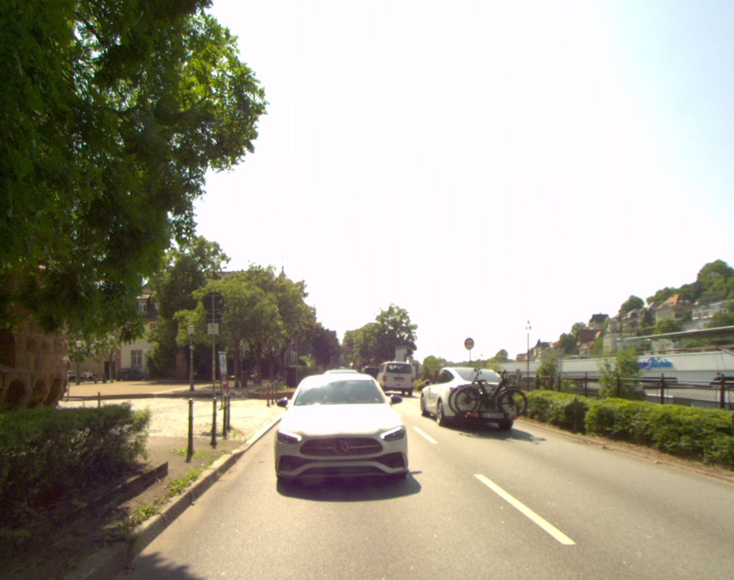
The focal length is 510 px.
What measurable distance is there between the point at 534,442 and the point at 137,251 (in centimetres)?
1006

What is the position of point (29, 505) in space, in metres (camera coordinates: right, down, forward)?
(-2.76, 1.73, 3.75)

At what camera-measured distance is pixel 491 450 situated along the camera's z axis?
10213 mm

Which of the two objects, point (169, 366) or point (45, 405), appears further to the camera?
point (169, 366)

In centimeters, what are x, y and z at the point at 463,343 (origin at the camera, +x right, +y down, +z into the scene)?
(436, 261, 2421)

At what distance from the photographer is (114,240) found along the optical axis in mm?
4558

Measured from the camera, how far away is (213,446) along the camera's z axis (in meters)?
9.30

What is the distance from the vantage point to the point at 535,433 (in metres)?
13.6

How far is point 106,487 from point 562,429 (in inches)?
462

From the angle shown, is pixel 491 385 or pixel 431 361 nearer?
pixel 491 385

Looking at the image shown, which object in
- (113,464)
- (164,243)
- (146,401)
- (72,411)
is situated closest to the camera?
(113,464)

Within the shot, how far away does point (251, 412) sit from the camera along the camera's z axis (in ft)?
58.7

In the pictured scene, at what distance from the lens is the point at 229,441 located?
1079 centimetres

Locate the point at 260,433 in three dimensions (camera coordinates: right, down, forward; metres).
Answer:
(-2.69, 3.55, 12.13)

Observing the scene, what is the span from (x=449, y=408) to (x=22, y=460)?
10084 millimetres

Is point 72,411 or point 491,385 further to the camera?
point 72,411

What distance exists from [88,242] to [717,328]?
32.4m

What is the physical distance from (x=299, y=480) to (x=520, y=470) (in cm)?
393

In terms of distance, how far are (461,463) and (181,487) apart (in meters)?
4.68

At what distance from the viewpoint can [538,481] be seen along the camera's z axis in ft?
24.1

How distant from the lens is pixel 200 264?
5240cm

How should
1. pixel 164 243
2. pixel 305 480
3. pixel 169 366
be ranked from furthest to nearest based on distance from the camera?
pixel 169 366, pixel 305 480, pixel 164 243

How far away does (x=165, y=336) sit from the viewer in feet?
154
